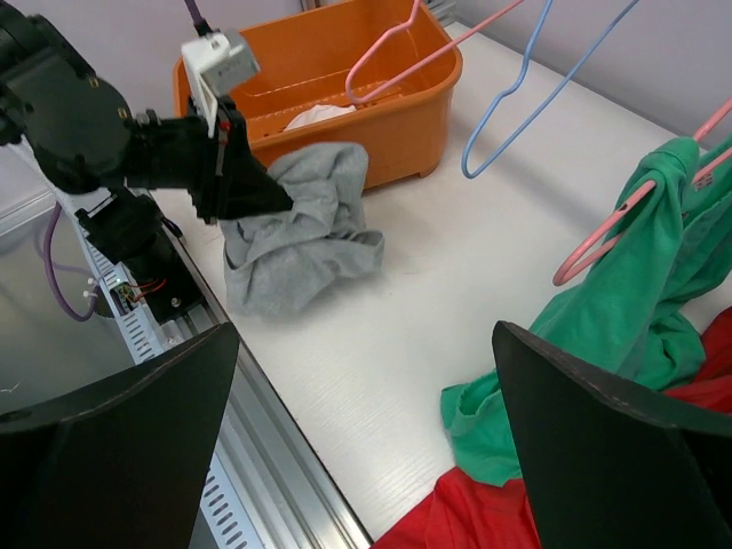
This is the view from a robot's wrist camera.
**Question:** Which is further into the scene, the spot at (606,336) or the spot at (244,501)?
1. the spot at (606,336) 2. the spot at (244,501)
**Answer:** 2

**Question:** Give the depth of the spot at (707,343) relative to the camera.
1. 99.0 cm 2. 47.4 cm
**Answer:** 2

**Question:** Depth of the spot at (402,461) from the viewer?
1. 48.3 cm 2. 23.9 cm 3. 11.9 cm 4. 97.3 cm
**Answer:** 1

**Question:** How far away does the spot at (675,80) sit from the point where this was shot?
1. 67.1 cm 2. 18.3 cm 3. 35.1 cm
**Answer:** 1

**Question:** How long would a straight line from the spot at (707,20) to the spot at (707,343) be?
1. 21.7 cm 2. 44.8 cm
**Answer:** 2

